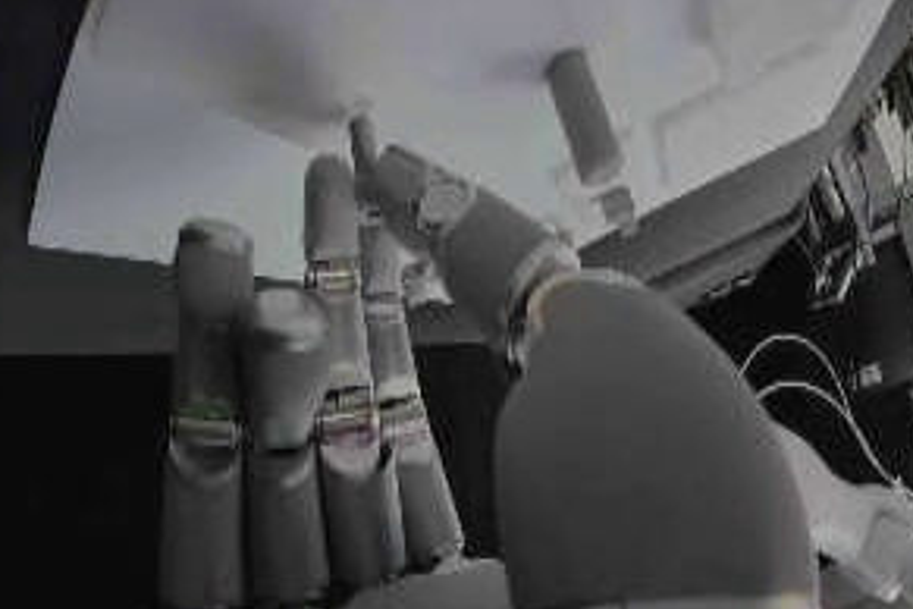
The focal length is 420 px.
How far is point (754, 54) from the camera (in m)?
0.162
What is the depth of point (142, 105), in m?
0.095
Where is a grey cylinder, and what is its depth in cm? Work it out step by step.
Pixel: (575, 95)
Opposite edges: (564, 55), (606, 183)
Span in the image = sqrt((606 - 564)^2 + (183 - 55)^2) = 135 px
Physical span ≈ 3.9 cm
Depth = focal length * physical span / span in the image = 420 * 3.9 / 135 = 12.1 cm
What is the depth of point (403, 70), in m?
0.119
